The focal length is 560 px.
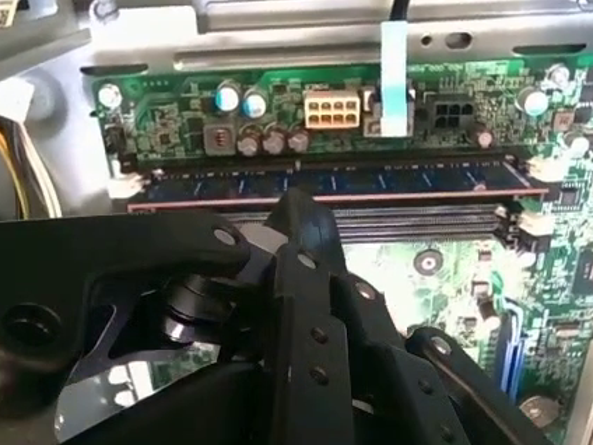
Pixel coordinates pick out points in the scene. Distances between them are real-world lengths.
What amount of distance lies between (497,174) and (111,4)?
134 millimetres

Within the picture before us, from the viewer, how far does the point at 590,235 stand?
22.3 cm

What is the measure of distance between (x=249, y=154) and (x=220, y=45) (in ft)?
0.136

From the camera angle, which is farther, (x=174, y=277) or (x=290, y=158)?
(x=290, y=158)

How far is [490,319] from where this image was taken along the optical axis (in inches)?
9.26

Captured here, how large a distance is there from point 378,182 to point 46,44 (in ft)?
0.361

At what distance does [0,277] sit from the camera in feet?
0.235

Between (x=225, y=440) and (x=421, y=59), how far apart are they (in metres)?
0.164

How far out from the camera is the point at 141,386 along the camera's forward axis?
228 millimetres

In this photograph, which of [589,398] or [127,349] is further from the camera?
[589,398]

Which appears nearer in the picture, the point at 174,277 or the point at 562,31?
the point at 174,277

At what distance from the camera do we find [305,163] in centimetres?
20.1

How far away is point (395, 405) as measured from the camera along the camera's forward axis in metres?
0.086

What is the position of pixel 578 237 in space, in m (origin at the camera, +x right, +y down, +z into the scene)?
(0.113, 0.006, 0.224)

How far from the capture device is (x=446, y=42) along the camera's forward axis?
0.661 feet

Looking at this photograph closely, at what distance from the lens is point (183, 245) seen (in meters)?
0.102

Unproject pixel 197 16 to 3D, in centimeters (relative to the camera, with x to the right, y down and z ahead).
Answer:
(-3.5, -7.4, 19.9)
